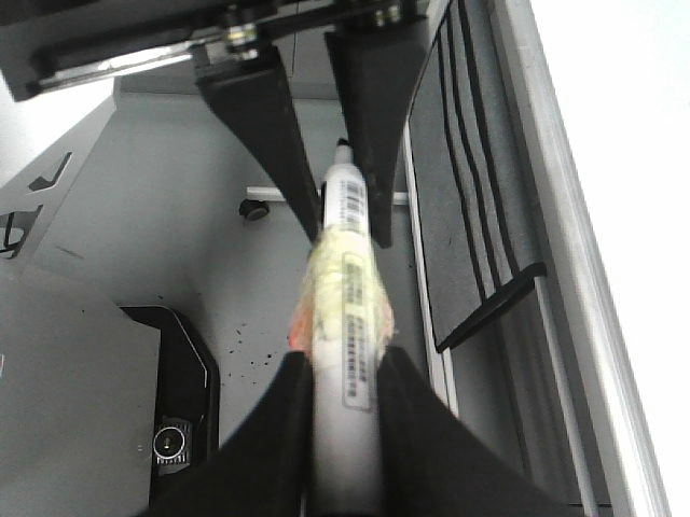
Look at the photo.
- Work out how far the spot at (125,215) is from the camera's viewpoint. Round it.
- 120 centimeters
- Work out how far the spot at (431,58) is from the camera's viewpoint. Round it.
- 73 centimeters
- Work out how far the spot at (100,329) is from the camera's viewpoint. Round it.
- 71 centimeters
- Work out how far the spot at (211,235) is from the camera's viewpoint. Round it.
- 121 centimeters
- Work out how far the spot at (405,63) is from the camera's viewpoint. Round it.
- 14 centimeters
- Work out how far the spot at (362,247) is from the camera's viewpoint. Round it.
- 13 centimeters
